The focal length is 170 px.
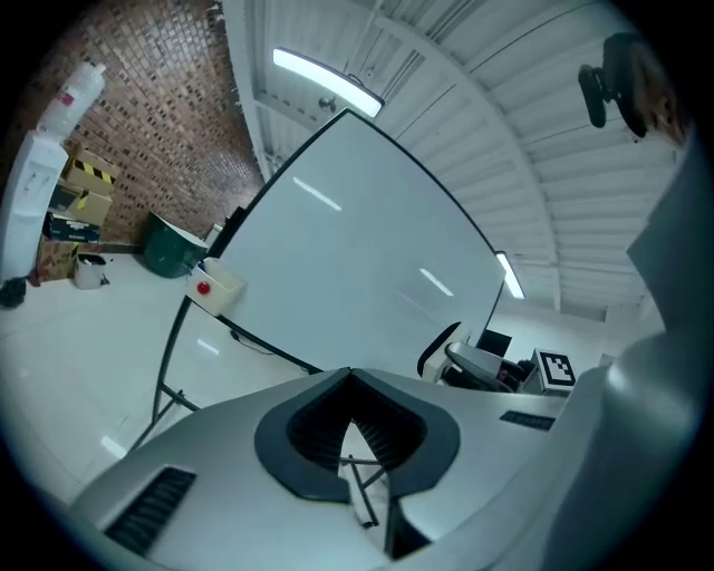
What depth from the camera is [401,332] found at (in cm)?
63.3

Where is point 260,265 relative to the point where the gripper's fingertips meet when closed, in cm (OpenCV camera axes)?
(-29.0, -9.7, 36.2)

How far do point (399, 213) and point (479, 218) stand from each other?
7.260 ft

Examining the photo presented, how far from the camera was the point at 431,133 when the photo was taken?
53.16 inches

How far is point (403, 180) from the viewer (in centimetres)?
59.6

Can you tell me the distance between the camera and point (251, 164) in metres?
2.864

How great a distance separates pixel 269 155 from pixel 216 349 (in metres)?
3.913

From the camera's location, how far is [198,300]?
33.7 centimetres

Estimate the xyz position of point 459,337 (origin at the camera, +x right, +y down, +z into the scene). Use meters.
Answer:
(0.162, 0.088, 0.229)

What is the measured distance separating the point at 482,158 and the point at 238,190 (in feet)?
14.305

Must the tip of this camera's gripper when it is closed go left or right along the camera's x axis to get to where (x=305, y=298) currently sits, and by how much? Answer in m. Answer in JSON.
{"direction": "left", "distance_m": 0.162}

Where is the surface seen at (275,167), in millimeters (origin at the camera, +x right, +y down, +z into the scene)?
(-1813, -2597, 3263)

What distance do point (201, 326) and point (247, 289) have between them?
5.604 ft

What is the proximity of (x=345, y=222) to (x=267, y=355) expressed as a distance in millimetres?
1956

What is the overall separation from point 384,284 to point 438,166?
200.0 centimetres

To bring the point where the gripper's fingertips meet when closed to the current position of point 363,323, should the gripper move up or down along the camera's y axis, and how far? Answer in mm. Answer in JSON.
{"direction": "down", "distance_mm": 101}

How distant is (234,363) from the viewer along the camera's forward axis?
52.69 inches

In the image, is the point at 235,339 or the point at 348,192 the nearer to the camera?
the point at 348,192

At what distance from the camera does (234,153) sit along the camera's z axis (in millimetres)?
2155

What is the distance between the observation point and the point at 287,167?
471 mm

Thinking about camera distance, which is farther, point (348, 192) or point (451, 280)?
point (451, 280)

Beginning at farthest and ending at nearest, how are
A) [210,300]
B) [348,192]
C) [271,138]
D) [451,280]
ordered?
[271,138] → [451,280] → [348,192] → [210,300]

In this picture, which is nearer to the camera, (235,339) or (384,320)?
(384,320)

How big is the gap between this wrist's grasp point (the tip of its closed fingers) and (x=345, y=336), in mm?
483

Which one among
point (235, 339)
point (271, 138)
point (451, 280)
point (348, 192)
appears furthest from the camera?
point (271, 138)

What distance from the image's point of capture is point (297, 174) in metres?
0.483

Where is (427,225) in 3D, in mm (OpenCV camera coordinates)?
(301, -223, 639)
